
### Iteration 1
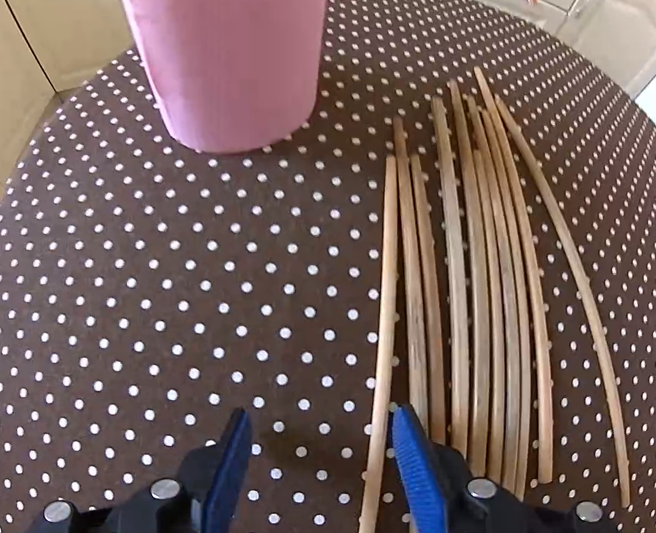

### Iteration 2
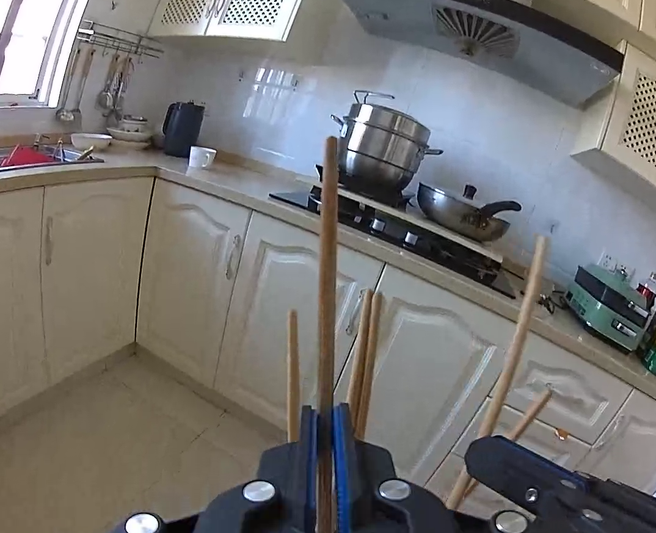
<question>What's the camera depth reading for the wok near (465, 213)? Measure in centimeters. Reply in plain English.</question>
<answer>About 98.7 cm from the camera.</answer>
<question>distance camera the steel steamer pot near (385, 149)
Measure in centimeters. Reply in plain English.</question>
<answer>I'd say 109.5 cm.</answer>
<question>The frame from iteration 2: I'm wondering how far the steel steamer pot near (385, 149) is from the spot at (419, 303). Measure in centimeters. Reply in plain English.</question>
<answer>approx 48.2 cm</answer>
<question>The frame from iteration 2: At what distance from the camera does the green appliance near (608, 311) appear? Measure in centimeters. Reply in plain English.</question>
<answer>86.3 cm from the camera.</answer>
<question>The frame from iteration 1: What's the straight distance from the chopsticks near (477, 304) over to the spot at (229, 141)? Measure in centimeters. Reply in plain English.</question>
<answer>About 13.2 cm apart.</answer>
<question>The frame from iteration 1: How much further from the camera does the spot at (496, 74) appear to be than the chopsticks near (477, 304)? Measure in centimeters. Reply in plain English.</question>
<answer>About 6.8 cm further away.</answer>
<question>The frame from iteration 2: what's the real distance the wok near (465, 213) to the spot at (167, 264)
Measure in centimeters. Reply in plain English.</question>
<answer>They're about 94.9 cm apart.</answer>
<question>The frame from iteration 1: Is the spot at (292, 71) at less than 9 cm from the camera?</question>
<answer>no</answer>
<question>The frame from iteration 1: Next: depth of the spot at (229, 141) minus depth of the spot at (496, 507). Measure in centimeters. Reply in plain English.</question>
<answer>The gap is 10.2 cm.</answer>
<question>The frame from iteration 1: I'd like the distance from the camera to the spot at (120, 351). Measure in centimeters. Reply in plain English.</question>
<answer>The spot at (120, 351) sits about 13.3 cm away.</answer>
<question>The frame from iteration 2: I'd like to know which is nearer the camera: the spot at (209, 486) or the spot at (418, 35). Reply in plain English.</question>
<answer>The spot at (209, 486), it seems.</answer>
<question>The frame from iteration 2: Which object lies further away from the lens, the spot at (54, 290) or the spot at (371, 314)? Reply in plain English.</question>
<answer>The more distant is the spot at (54, 290).</answer>
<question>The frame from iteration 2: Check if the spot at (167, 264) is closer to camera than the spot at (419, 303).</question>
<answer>no</answer>
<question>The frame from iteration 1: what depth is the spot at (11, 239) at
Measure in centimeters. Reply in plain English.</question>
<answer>The camera is 14.7 cm from the spot at (11, 239).</answer>
